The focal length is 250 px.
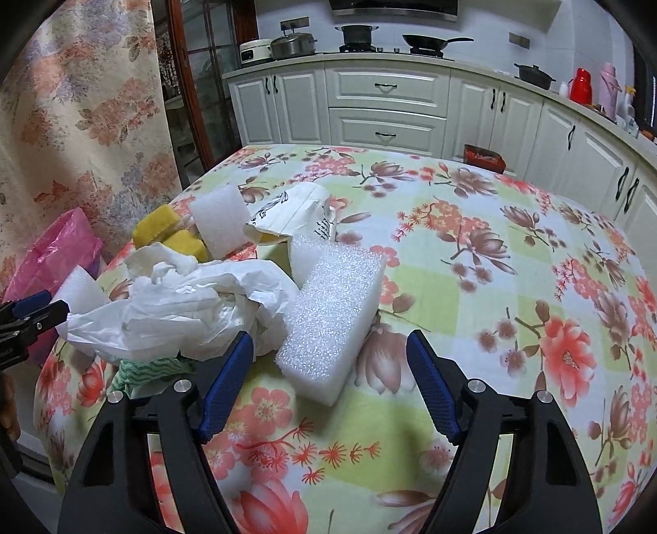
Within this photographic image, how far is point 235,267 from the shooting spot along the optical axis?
131 millimetres

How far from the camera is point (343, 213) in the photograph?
0.26 m

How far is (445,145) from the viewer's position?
1.27m

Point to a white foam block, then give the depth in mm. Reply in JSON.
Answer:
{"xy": [332, 320], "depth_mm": 118}

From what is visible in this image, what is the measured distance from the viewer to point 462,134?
1.18m

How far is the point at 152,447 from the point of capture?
0.367ft

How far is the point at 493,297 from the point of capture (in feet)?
0.57

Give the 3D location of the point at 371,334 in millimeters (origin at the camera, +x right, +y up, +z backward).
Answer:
(28, -43, -166)

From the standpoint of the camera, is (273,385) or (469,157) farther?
(469,157)

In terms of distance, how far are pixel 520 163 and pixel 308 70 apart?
1.42m

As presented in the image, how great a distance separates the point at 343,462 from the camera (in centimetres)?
11.2

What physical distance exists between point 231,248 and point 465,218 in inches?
9.61

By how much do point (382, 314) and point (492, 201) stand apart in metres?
0.23

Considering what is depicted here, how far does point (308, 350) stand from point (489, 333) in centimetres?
13.4

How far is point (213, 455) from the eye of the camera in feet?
0.37

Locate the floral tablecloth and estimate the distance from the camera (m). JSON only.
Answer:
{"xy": [472, 267], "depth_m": 0.198}

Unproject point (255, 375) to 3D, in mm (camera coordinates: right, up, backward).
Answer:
(-49, -68, -152)

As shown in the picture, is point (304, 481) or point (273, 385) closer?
point (304, 481)

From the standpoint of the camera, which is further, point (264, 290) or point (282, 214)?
point (282, 214)

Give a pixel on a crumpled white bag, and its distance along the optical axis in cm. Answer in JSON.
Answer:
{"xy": [180, 308], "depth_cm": 10.3}
